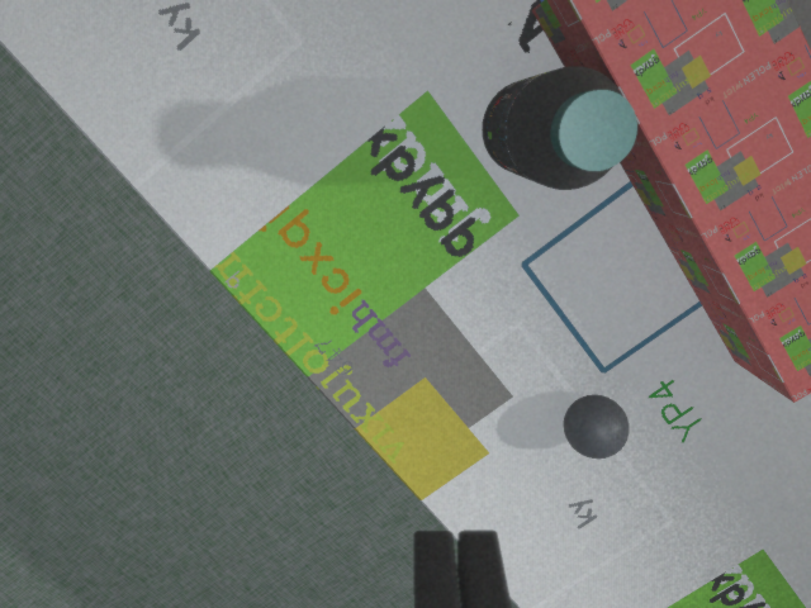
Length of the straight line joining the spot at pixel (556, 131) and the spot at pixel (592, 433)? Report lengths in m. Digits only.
0.202
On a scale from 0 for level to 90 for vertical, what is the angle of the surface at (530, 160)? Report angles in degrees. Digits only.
61
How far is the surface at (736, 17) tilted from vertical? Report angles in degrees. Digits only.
90
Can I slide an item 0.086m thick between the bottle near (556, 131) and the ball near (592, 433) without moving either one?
Yep
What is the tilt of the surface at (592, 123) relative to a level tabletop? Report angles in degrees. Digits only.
0
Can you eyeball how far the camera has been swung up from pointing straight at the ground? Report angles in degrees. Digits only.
17
